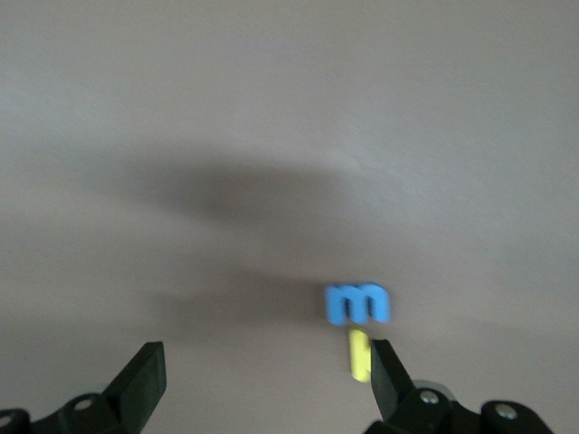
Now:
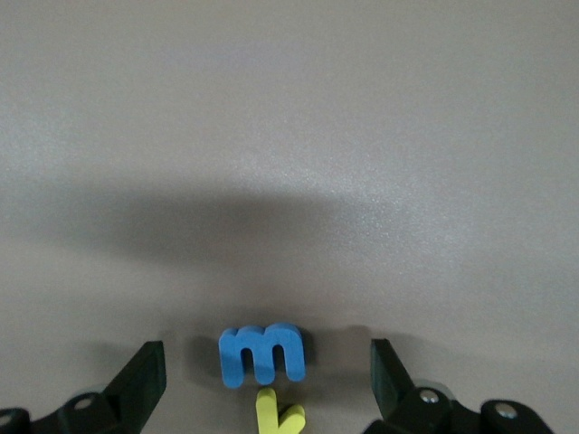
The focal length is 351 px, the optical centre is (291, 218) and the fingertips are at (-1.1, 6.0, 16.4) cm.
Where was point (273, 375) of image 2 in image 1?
[366, 318]
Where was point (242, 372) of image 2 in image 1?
[343, 314]
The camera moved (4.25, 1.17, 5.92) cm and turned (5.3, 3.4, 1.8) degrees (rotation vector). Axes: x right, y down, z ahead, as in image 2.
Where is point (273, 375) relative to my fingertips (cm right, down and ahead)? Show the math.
In image 1: (366, 318)
Lens distortion: small
Without the rotation = (366, 318) rotated by (-5.3, -3.4, -1.8) degrees = (350, 351)
Parallax in x = 350 − 273 = 77 px
Pixels from centre = 350 − 291 = 59 px
Depth = (focal length × move right − pixels from centre × move ahead) / parallax = (351 × 4.25 − 59 × 5.92) / 77 = (1491.75 − 349.28) / 77 = 1142.47 / 77 = 14.8 cm
Right of the camera = (x − centre x) × depth / focal length = (273 − 291) × 14.8 / 351 = -0.8 cm
Down from the camera = (y − centre y) × depth / focal length = (375 − 218) × 14.8 / 351 = 6.6 cm
Offset = (right, down, depth) − fingertips = (-0.8, 6.6, 14.8) − (-1.1, 6.0, 16.4) = (0.3, 0.6, -1.6) cm
Would the fingertips close on that exact spot? yes
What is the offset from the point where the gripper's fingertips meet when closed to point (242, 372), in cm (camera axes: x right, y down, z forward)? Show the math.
In image 1: (343, 314)
Lens distortion: small
Without the rotation = (343, 314) rotated by (-5.3, -3.4, -1.8) degrees = (327, 348)
Parallax in x = 327 − 242 = 85 px
Pixels from centre = 327 − 291 = 36 px
Depth = (focal length × move right − pixels from centre × move ahead) / parallax = (351 × 4.25 − 36 × 5.92) / 85 = (1491.75 − 213.12) / 85 = 1278.63 / 85 = 15.0 cm
Right of the camera = (x − centre x) × depth / focal length = (242 − 291) × 15.0 / 351 = -2.1 cm
Down from the camera = (y − centre y) × depth / focal length = (372 − 218) × 15.0 / 351 = 6.6 cm
Offset = (right, down, depth) − fingertips = (-2.1, 6.6, 15.0) − (-1.1, 6.0, 16.4) = (-1.0, 0.6, -1.4) cm
Would the fingertips close on that exact spot? yes
